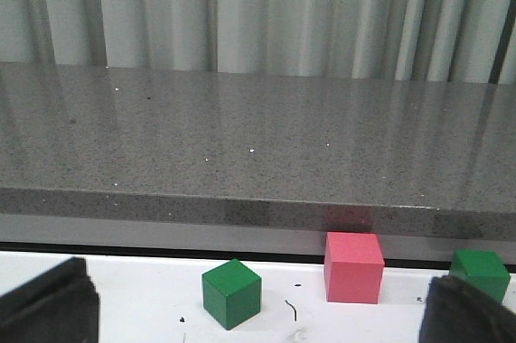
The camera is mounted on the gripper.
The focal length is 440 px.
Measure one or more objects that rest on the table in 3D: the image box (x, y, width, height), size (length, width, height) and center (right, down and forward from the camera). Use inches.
- green cube: [202, 259, 59, 70]; [2.0, 1.8, 2.0]; [-1.2, 5.5, 19.2] in

